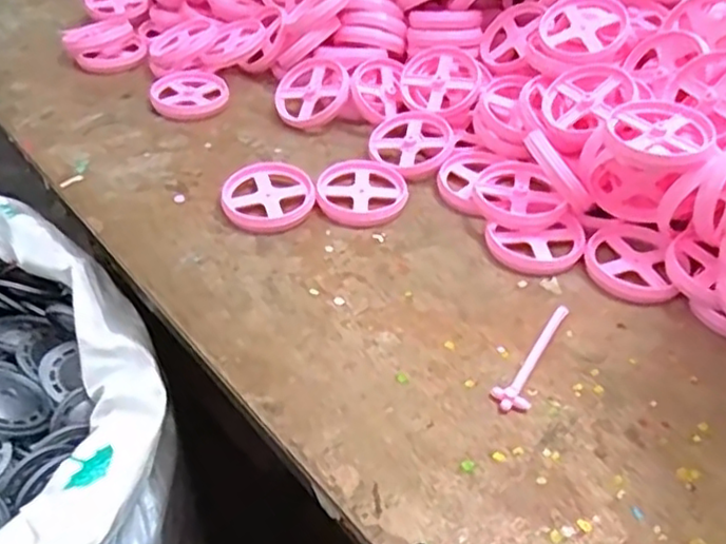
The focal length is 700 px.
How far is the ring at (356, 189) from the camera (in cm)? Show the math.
Edges: (316, 193), (408, 193)
Real size ≈ 6.6 cm
Size in the image = 408 - 316 = 92 px
Depth = focal length × real size / size in the image = 700 × 6.6 / 92 = 50.2 cm
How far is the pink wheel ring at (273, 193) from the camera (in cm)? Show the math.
Edges: (220, 197), (315, 197)
Real size ≈ 6.7 cm
Size in the image = 315 - 220 = 95 px
Depth = focal length × real size / size in the image = 700 × 6.7 / 95 = 49.4 cm
